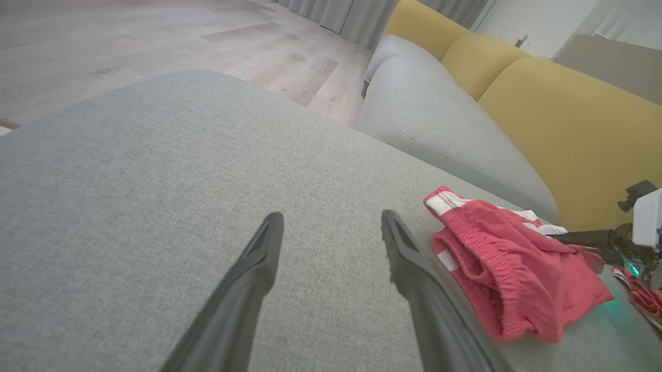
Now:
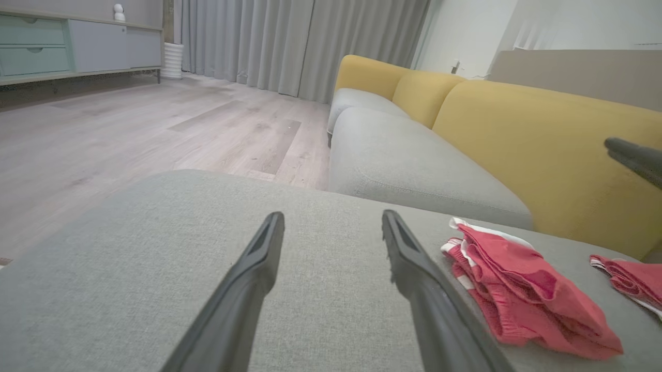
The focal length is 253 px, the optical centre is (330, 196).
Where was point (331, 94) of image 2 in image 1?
[376, 39]
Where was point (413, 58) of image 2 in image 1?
[477, 19]
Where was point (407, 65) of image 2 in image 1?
[468, 25]
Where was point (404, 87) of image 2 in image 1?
[459, 49]
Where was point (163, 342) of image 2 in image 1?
[191, 232]
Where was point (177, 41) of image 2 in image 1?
out of view
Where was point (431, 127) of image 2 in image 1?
[477, 99]
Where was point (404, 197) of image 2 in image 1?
[437, 162]
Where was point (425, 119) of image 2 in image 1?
[473, 89]
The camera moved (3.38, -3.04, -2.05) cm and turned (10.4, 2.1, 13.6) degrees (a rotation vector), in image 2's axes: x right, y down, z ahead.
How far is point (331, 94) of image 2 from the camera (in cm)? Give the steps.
In image 1: (376, 39)
Lens distortion: small
With the camera's turn undone = (376, 39) rotated by (-10.4, -2.1, -13.6) degrees = (333, 92)
Disparity in x = 333 - 331 = 2 px, too small to triangulate
Estimated depth ~ 365.8 cm
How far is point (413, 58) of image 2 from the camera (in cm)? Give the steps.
In image 1: (477, 19)
Lens distortion: too large to triangulate
Estimated depth ~ 343.8 cm
